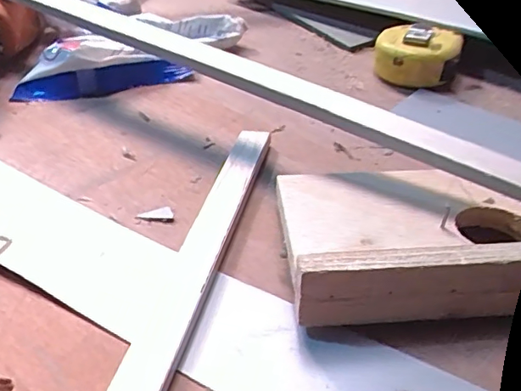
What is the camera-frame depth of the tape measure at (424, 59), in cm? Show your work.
Edges: (373, 52), (461, 52)
True span across the line of sight ≈ 7.0 cm
Span in pixels = 461 − 373 = 88 px
Focal length ≈ 540 px
Depth = focal length × true span / span in pixels = 540 × 7.0 / 88 = 43.0 cm
